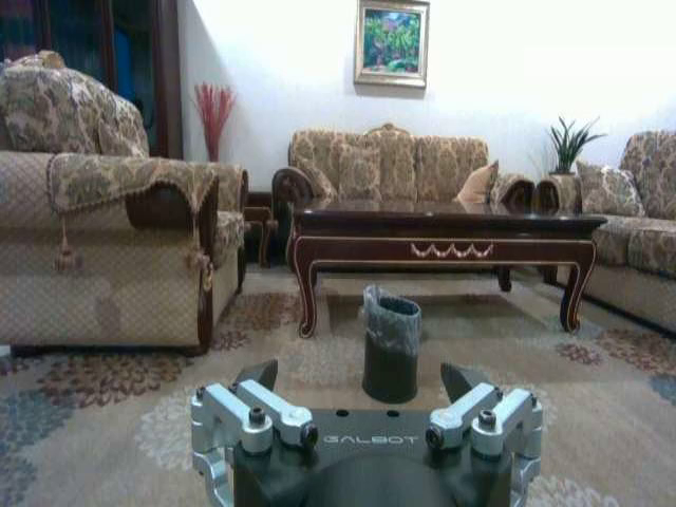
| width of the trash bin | 0.2 m. |
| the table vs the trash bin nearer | The trash bin. |
